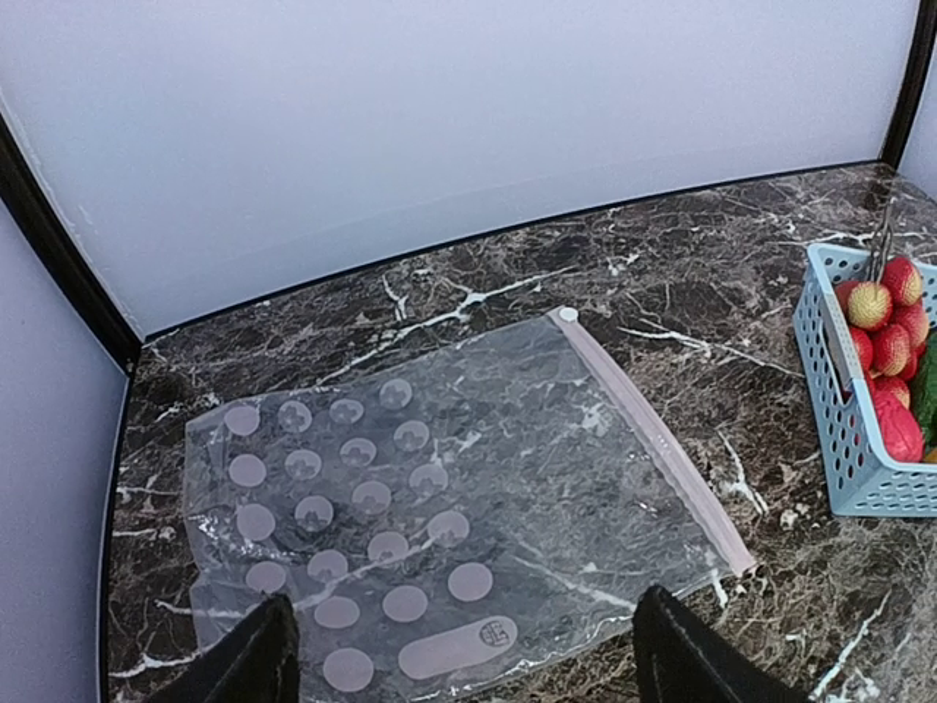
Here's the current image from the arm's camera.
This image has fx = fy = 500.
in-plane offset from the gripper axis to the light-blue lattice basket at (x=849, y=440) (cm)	right: 25.4 / down: 6.8
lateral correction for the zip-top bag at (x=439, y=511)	left
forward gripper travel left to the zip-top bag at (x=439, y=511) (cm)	18.9
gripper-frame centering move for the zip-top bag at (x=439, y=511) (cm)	left: 1.4 / down: 13.9
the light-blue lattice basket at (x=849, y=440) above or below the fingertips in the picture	above
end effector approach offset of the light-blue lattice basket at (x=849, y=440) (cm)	14.9
